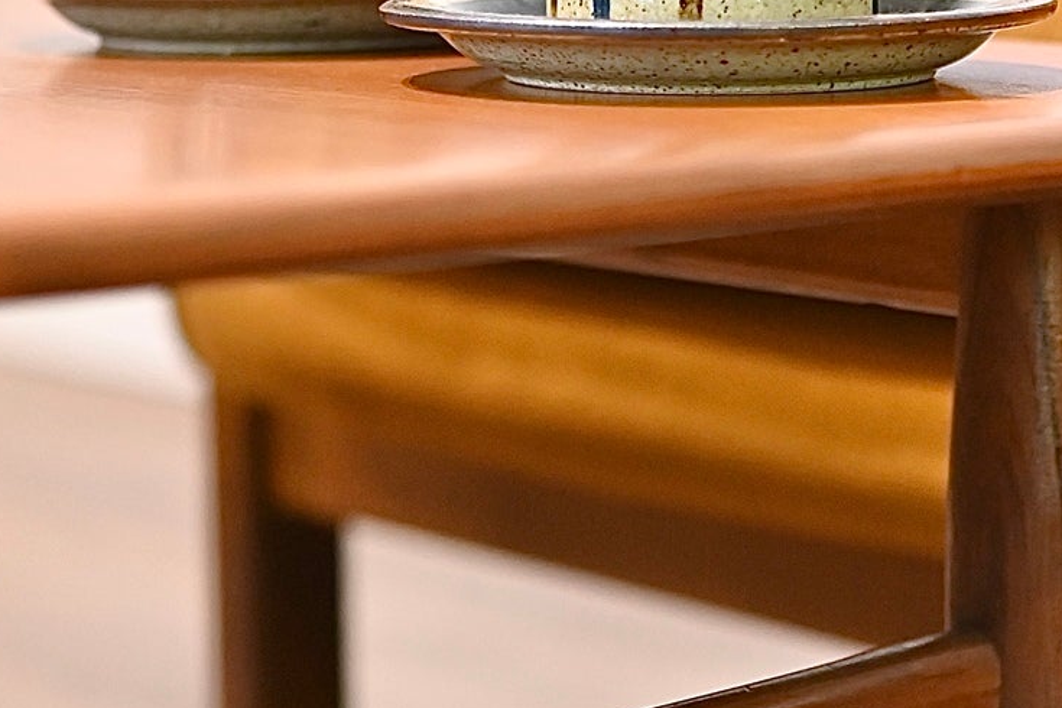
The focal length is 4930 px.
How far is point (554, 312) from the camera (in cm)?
159.5
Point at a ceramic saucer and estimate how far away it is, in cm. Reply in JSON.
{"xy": [717, 48], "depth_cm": 109.9}
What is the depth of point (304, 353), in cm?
170.1
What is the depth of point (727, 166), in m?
0.999
